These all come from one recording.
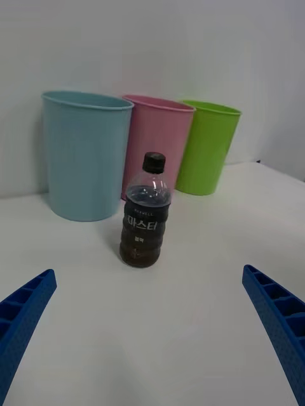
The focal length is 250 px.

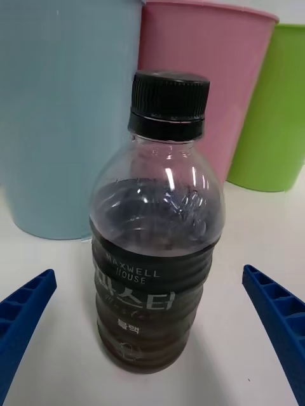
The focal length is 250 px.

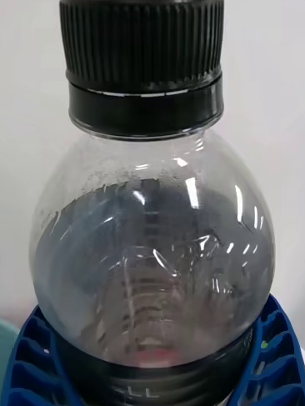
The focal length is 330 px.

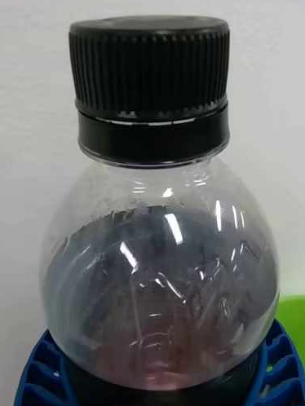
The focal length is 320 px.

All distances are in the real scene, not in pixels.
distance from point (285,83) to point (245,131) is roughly 3.7cm
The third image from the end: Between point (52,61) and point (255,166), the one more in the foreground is point (52,61).
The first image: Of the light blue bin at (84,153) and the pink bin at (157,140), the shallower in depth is the light blue bin.
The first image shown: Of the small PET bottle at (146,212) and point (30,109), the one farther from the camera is point (30,109).
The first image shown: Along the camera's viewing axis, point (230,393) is 24.9cm out.
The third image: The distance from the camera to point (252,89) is 37.5cm.
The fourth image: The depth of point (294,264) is 28.4cm.
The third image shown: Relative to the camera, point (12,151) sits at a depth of 25.1cm.
